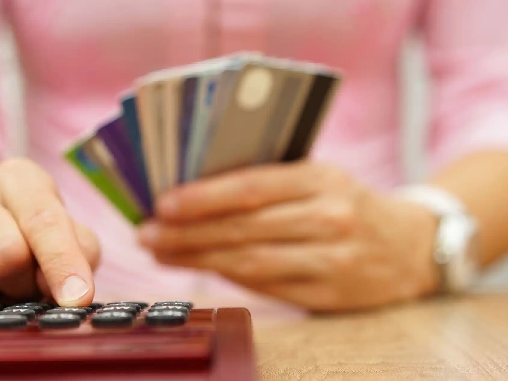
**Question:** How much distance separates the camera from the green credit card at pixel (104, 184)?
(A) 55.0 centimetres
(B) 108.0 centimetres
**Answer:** A

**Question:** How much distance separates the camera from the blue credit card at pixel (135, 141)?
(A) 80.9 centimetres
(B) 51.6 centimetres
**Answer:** B

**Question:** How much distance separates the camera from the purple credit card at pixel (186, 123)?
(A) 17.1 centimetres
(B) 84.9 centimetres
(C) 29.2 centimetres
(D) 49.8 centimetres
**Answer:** D

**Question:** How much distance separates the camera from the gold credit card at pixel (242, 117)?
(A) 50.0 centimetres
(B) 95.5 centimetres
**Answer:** A

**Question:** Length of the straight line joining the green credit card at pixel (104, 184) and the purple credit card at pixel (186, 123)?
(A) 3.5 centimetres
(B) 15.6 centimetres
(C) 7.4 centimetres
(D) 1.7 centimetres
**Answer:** C

